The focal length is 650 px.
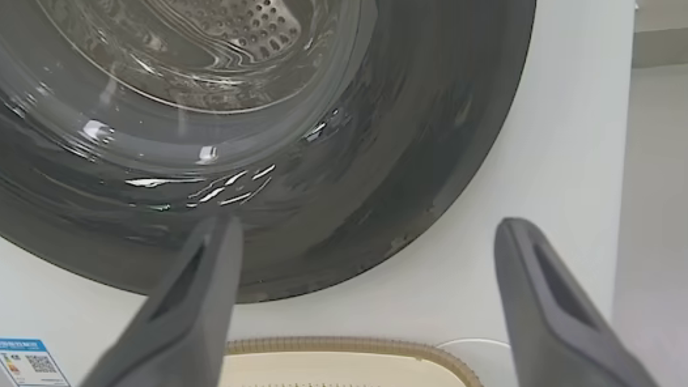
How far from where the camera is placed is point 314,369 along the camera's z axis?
1.863ft

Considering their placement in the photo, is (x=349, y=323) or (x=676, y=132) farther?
(x=676, y=132)

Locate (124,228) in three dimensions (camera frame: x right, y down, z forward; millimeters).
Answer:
(-166, 26, 482)

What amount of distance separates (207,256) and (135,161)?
16.97 inches

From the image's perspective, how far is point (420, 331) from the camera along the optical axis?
0.541 metres

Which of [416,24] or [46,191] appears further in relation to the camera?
[46,191]

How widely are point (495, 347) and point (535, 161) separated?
183 mm

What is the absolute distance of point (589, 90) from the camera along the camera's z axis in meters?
0.401

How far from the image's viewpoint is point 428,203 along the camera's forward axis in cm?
40.2

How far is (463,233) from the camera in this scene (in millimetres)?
476

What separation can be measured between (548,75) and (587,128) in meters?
0.047

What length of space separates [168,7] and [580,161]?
31.0cm

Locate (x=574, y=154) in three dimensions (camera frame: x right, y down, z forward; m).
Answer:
(0.153, -0.026, 0.427)

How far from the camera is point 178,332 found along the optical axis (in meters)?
0.082

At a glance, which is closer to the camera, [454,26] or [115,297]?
[454,26]

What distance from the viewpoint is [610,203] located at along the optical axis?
0.443 metres

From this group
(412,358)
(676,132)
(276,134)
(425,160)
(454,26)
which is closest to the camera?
(454,26)

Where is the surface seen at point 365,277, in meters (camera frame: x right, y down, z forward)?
(0.016, 0.067, 0.517)

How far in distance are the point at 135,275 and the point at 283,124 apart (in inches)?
6.53

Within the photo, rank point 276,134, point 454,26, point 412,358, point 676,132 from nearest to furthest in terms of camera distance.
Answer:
1. point 454,26
2. point 276,134
3. point 412,358
4. point 676,132

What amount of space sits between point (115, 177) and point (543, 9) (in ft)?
1.063

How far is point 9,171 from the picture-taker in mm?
481

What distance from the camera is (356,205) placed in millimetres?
420
